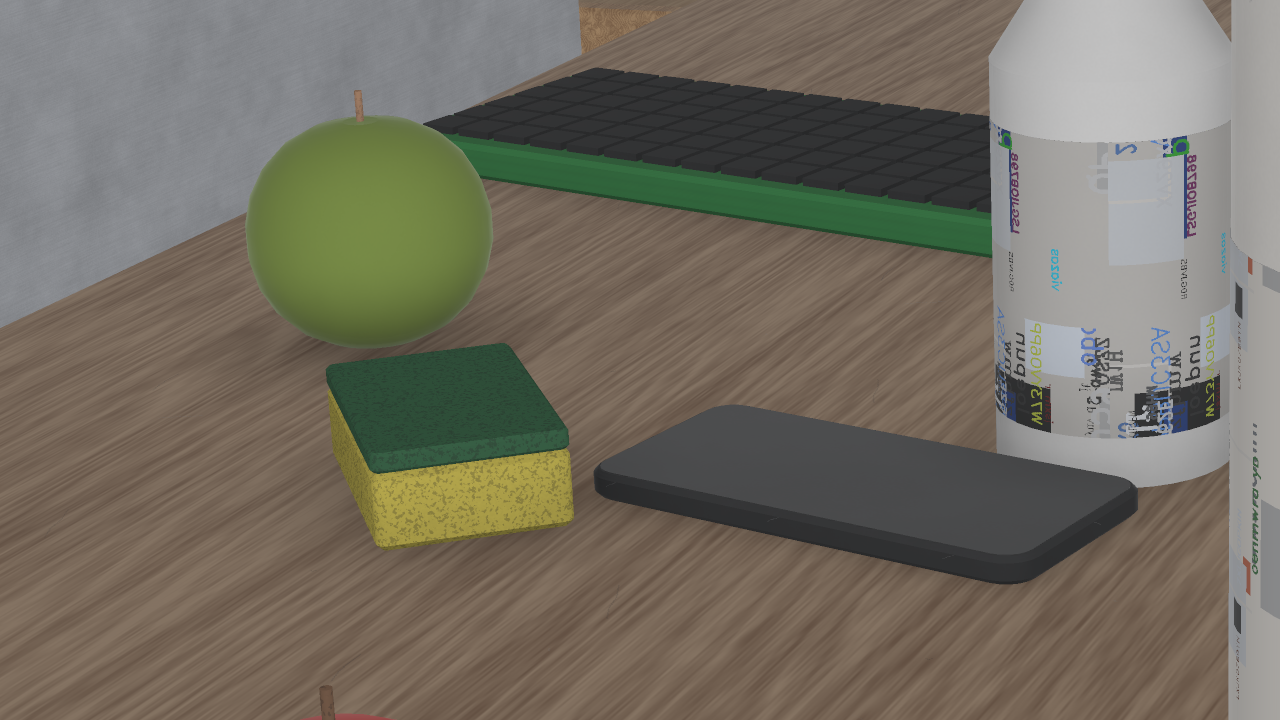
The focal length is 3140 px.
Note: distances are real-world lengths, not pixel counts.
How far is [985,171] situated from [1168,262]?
11.70 inches

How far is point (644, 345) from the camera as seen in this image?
1036mm

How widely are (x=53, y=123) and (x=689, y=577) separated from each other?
0.825 m

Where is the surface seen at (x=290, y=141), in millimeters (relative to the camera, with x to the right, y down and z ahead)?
(-115, -72, 1037)

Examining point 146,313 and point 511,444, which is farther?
point 146,313

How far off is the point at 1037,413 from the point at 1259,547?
32.3cm

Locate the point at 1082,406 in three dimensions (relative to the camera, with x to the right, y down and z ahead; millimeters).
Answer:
(124, 13, 881)

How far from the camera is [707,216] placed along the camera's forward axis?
46.57 inches

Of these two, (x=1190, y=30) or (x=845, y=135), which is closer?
(x=1190, y=30)

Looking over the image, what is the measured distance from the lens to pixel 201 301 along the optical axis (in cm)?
111.2

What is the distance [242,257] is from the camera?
3.819 feet

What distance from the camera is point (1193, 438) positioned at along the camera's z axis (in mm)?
886

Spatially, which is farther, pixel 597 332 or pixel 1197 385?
pixel 597 332

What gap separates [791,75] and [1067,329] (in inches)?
21.24

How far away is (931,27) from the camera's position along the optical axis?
58.23 inches

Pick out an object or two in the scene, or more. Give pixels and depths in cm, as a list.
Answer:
- phone (870, 492): 87.0 cm

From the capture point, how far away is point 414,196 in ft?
3.316

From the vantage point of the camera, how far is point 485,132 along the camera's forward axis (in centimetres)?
125.7
